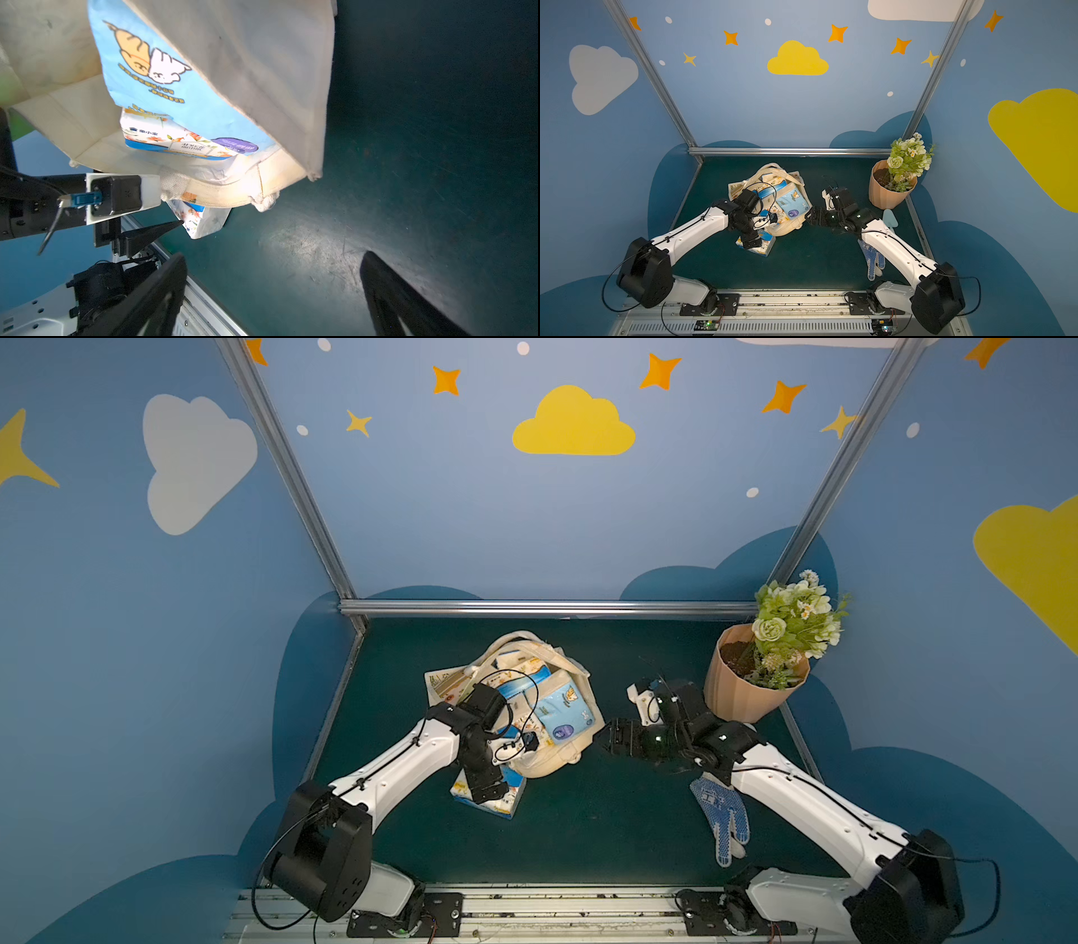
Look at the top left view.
| L/R offset from the gripper to the purple circle at 237,146 | 3 cm to the left |
| the purple circle at 237,146 axial distance ahead of gripper | 10 cm |
